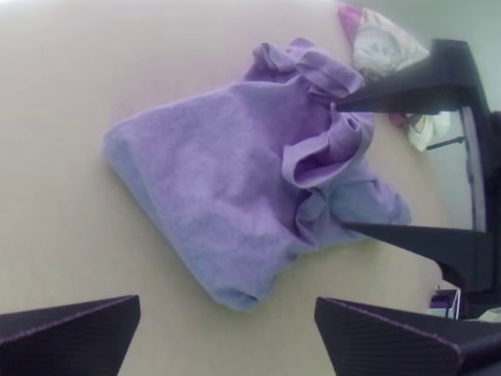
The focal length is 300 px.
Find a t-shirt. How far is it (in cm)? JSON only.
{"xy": [204, 180], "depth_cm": 19.6}
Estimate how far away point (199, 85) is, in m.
0.25
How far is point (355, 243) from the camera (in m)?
0.35
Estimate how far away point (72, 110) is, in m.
0.18
